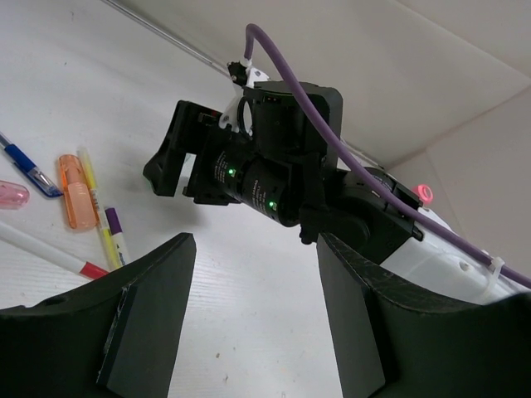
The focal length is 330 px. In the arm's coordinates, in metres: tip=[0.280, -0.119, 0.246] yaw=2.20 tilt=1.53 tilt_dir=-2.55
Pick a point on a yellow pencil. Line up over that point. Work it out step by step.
Yellow pencil: pixel (104, 228)
Going straight down, the gripper lands at: (93, 336)
Error right in the picture: about -0.022 m, ignoring height (the point only appears right of the landing spot because of the viewpoint)
Error up in the picture: about 0.104 m
Picture right, in the arm's axes = (cos(yaw), sin(yaw)) = (cos(2.20), sin(2.20)) = (-0.589, 0.808)
Picture up, in the arm's axes = (-sin(yaw), cos(yaw)) = (-0.808, -0.589)
Move = error right * picture right + error up * picture up = -0.022 * (-0.589, 0.808) + 0.104 * (-0.808, -0.589) = (-0.071, -0.079) m
Target = tip + move = (0.280, -0.119) + (-0.071, -0.079) = (0.209, -0.198) m
Distance to move = sqrt((-0.071)^2 + (-0.079)^2) = 0.106 m
Lined up before the move (within 0.02 m)? 0.106 >= 0.02, so no
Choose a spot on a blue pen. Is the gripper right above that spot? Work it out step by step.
Blue pen: pixel (25, 165)
Going straight down, the gripper lands at: (93, 336)
Error right in the picture: about -0.109 m
Error up in the picture: about 0.141 m
Picture right, in the arm's axes = (cos(yaw), sin(yaw)) = (cos(2.20), sin(2.20)) = (-0.589, 0.808)
Picture up, in the arm's axes = (-sin(yaw), cos(yaw)) = (-0.808, -0.589)
Move = error right * picture right + error up * picture up = -0.109 * (-0.589, 0.808) + 0.141 * (-0.808, -0.589) = (-0.050, -0.171) m
Target = tip + move = (0.280, -0.119) + (-0.050, -0.171) = (0.230, -0.290) m
Distance to move = sqrt((-0.050)^2 + (-0.171)^2) = 0.178 m
Lined up (within 0.02 m)? 0.178 >= 0.02, so no
